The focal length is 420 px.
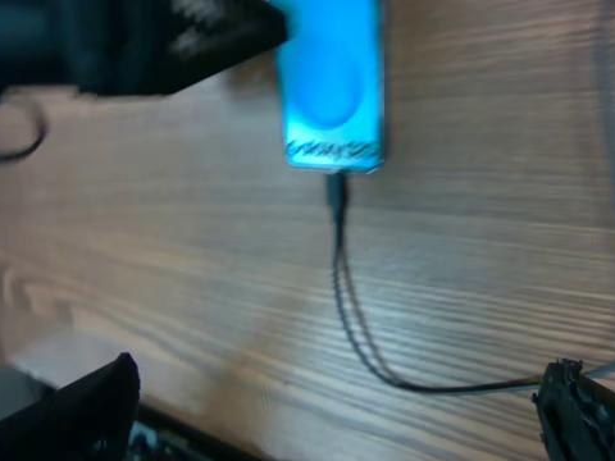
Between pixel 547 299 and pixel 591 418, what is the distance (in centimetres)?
16.1

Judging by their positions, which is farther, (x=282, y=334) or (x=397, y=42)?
(x=282, y=334)

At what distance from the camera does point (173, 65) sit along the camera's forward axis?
18.0 cm

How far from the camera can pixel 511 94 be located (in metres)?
0.194

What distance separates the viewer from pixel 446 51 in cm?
20.6

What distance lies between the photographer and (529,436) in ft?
0.796

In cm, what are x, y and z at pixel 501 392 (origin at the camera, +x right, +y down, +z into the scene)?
(11.9, 9.9, 24.5)

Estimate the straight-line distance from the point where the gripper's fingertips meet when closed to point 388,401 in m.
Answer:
0.230

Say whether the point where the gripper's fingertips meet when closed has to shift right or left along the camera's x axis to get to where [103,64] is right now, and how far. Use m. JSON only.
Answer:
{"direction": "left", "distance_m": 0.088}

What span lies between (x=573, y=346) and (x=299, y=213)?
0.607ft

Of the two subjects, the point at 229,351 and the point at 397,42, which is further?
the point at 229,351

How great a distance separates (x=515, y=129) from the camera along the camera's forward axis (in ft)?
0.649

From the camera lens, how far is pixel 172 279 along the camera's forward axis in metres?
0.409

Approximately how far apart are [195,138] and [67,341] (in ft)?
1.429

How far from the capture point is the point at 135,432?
0.512 m

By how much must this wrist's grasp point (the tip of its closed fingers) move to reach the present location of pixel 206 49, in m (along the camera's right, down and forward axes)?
(-0.052, -0.116, 0.094)

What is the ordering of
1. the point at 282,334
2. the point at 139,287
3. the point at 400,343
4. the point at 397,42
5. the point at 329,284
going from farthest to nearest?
the point at 139,287, the point at 282,334, the point at 329,284, the point at 400,343, the point at 397,42

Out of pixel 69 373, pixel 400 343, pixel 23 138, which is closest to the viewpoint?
pixel 400 343

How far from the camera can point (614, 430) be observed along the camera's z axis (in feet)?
0.217

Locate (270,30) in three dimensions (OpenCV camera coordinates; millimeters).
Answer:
(-17, -97, 203)

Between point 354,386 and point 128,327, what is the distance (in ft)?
0.973

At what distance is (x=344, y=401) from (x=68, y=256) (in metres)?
0.385

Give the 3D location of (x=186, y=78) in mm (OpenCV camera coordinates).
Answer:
(-53, -67, 188)

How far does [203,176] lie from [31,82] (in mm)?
154

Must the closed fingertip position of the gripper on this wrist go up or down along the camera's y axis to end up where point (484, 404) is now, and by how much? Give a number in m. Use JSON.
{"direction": "down", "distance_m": 0.075}

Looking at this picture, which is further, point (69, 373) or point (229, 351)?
point (69, 373)

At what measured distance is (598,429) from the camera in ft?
0.230
